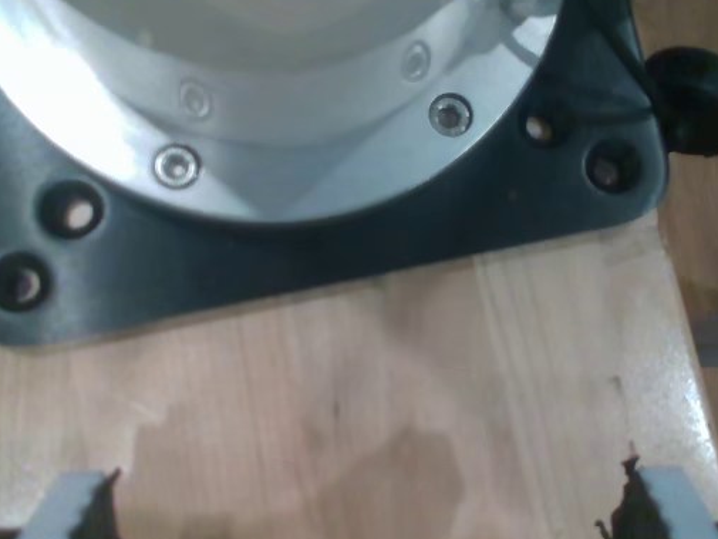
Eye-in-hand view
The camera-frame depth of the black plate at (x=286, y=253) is one hundred sixty-one millimetres.
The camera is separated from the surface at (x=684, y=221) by nine hundred ninety-four millimetres.
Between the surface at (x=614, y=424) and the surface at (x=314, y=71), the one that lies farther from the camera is the surface at (x=614, y=424).
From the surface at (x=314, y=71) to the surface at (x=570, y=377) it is one hundred nine millimetres.
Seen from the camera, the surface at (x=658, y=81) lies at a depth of one hundred eighty-four millimetres.
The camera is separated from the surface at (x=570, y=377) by one hundred eighty-four millimetres.
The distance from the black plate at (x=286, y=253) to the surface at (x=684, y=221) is nine hundred twenty-one millimetres.
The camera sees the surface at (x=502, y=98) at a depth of one hundred sixty-four millimetres.
